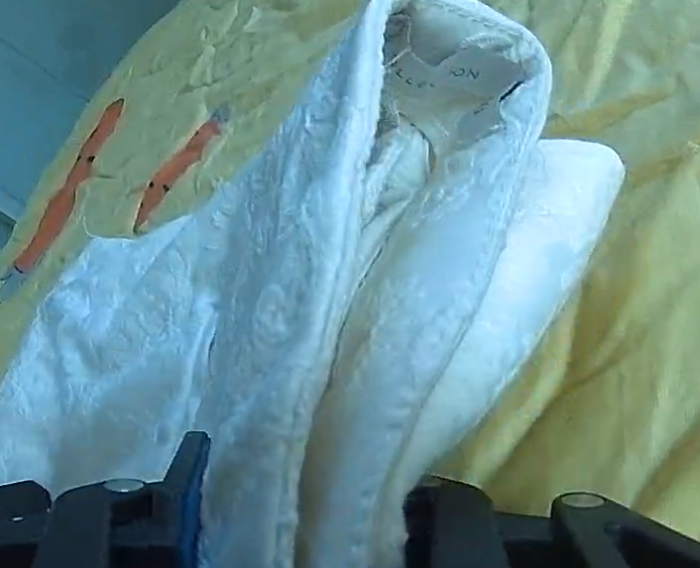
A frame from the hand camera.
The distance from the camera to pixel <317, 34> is 38cm.
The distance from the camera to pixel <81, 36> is 135cm.
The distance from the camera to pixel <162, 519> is 9cm.
